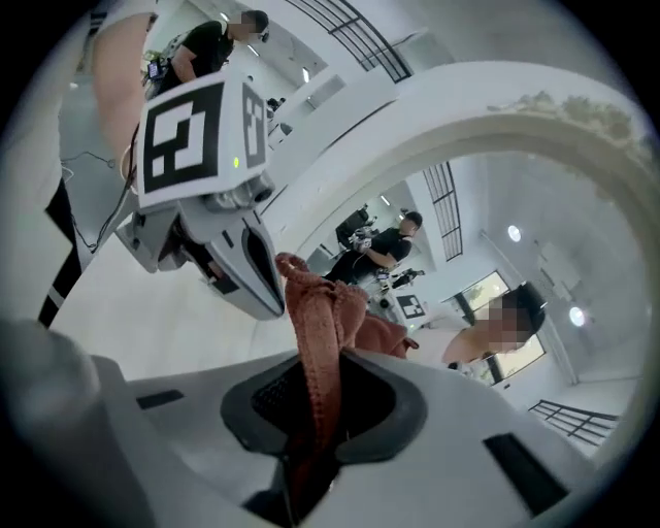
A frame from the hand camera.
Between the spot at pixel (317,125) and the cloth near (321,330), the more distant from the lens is the spot at pixel (317,125).
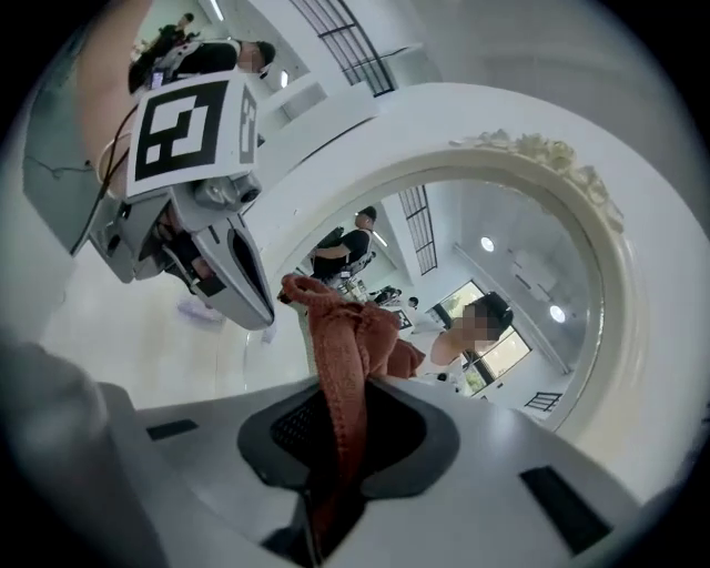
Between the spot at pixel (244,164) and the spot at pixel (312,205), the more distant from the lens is the spot at pixel (312,205).
